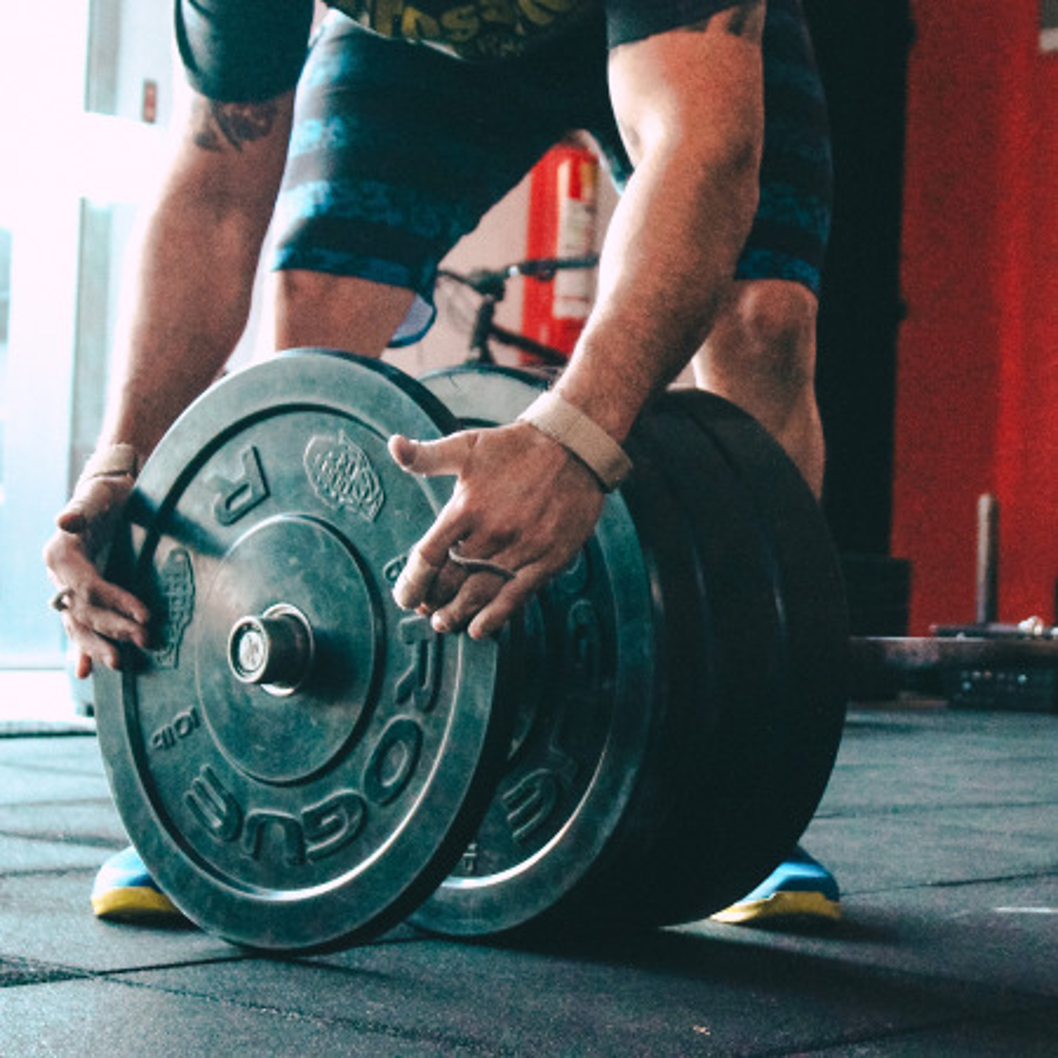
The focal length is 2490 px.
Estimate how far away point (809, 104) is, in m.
2.226
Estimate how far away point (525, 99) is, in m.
2.186
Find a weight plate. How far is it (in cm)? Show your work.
Position in the image: (295, 661)
Edge pixels: (285, 356), (304, 948)
Apparent size = sqrt((304 - 285)^2 + (948 - 356)^2) = 592 px
Real size ≈ 43.7 cm
Depth = focal length * real size / apparent size = 2490 * 43.7 / 592 = 183.8 cm
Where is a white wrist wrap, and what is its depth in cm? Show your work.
Position in the image: (579, 438)
Edge pixels: (534, 400), (626, 476)
Apparent size = sqrt((626 - 534)^2 + (476 - 400)^2) = 119 px
Real size ≈ 8.4 cm
Depth = focal length * real size / apparent size = 2490 * 8.4 / 119 = 175.8 cm
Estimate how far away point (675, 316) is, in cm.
181.1
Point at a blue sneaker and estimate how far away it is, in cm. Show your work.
Position in the image: (788, 896)
Edge pixels: (713, 920), (835, 882)
Apparent size = sqrt((835 - 713)^2 + (920 - 882)^2) = 128 px
Real size ≈ 10.7 cm
Depth = focal length * real size / apparent size = 2490 * 10.7 / 128 = 208.1 cm
